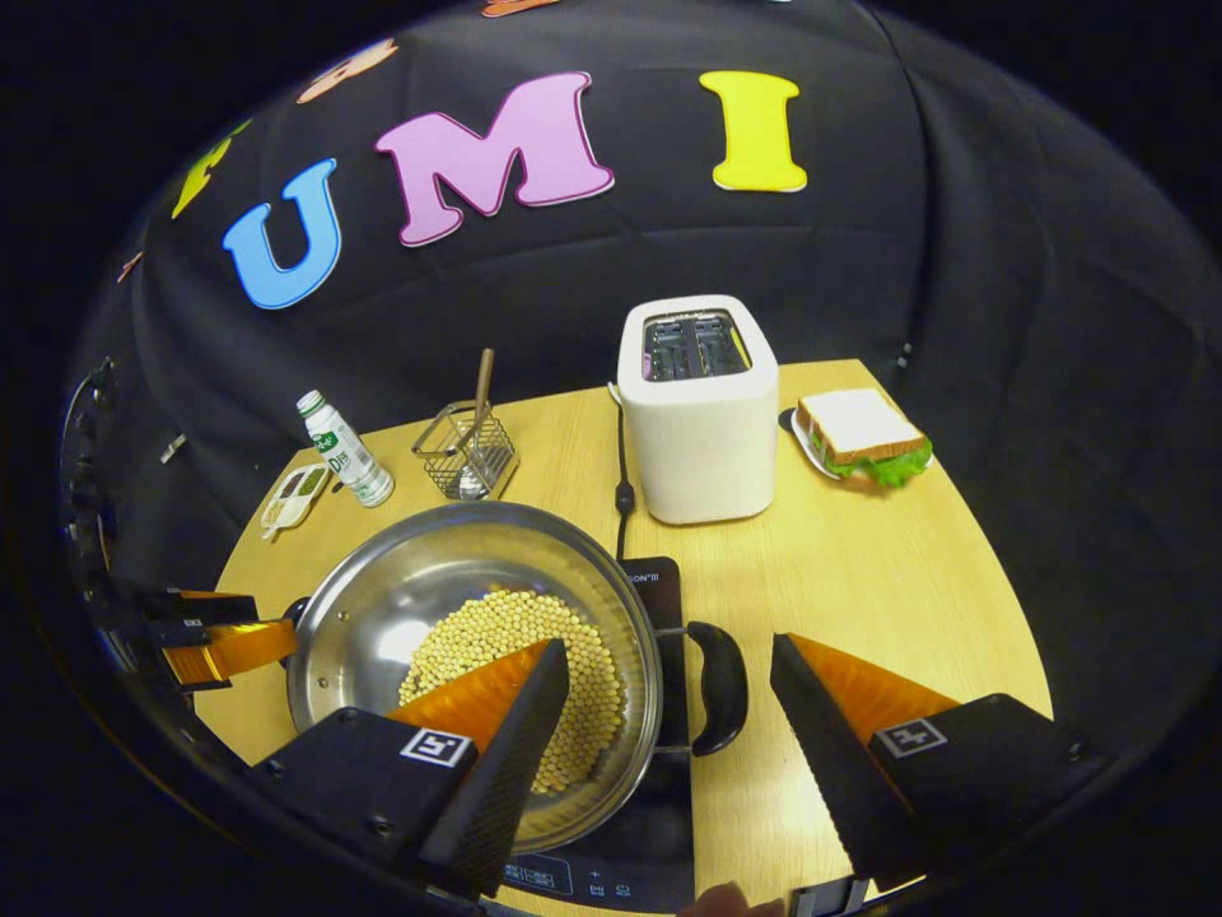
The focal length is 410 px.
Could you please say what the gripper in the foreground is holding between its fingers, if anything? Nothing, its fingers are open
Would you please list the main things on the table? Pan, cooktop, toaster, sandwich, bottle, wire basket, divided dish
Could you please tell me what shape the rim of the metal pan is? The rim of the metal pan is round.
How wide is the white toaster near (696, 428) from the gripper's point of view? Approx. 4.5 inches.
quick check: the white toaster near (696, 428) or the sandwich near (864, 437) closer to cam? The white toaster.
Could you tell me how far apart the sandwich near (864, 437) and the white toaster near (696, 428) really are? Approx. 7.1 inches.
